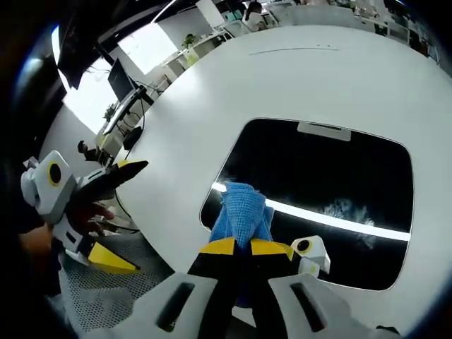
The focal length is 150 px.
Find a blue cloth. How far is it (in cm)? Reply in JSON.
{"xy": [245, 218], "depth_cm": 10.1}
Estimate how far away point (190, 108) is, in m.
0.33
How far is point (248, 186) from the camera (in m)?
0.12
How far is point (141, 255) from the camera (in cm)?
16.6
